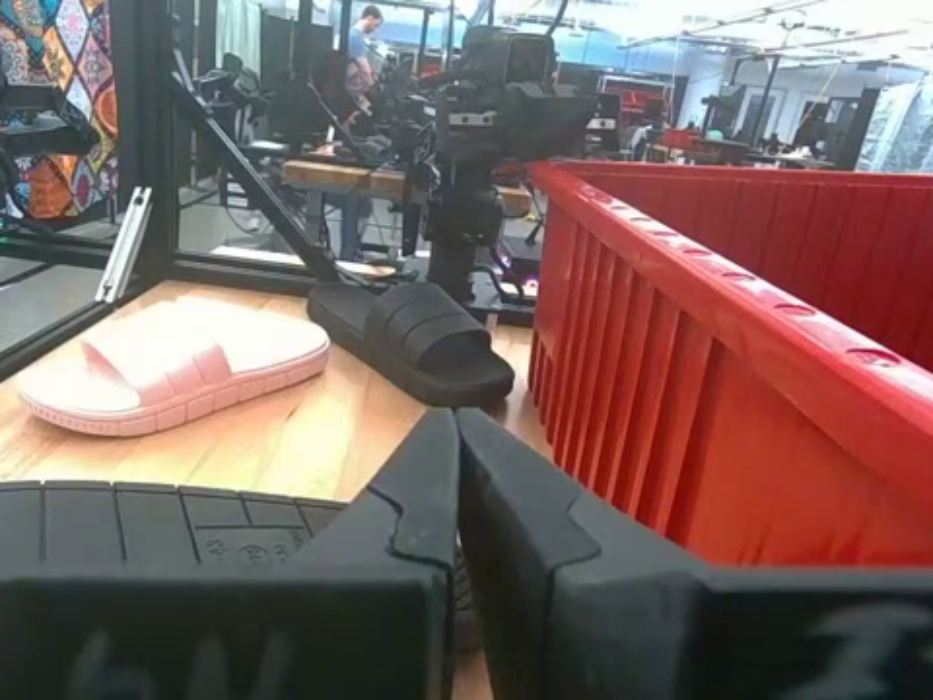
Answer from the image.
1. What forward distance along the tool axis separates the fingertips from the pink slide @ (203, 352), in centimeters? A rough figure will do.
35 cm
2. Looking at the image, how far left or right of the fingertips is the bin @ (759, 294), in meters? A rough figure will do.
Right: 0.09 m
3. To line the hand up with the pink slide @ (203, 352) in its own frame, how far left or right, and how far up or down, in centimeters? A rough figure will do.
Left: 16 cm / down: 11 cm
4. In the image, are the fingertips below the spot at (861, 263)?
Yes
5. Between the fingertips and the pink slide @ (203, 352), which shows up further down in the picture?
The fingertips
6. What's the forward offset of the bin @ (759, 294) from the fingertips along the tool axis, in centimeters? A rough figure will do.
7 cm
